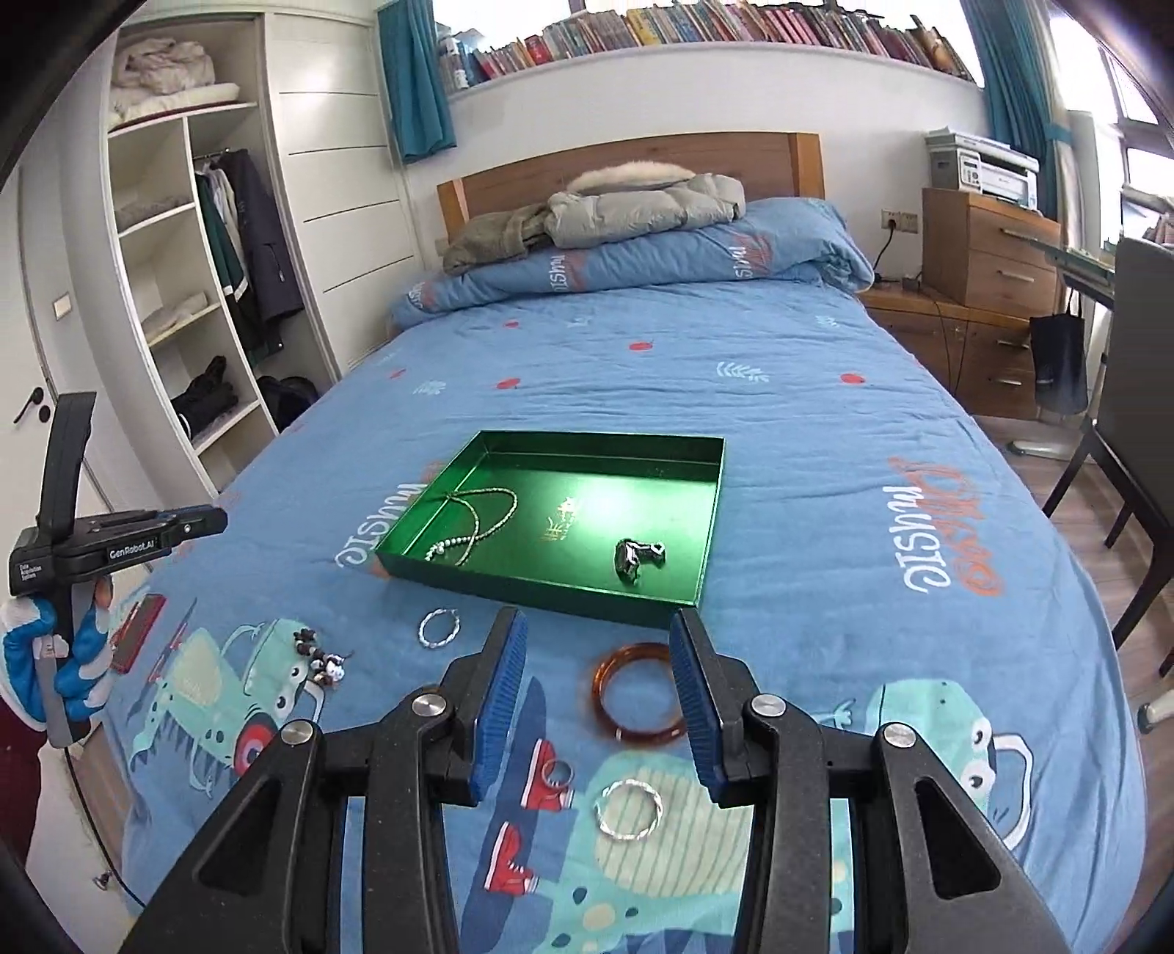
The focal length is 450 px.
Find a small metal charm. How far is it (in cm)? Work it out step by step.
Location: (635, 555)
Opposite edges: (614, 561), (666, 561)
Span in pixels = 666 − 614 = 52 px
Actual span ≈ 4.5 cm
Distance from the camera = focal length × actual span / span in pixels = 450 × 4.5 / 52 = 38.9 cm
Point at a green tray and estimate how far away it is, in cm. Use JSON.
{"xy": [540, 584], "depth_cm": 33.4}
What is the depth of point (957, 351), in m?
1.16
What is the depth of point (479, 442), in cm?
54.5
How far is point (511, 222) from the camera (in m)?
1.25
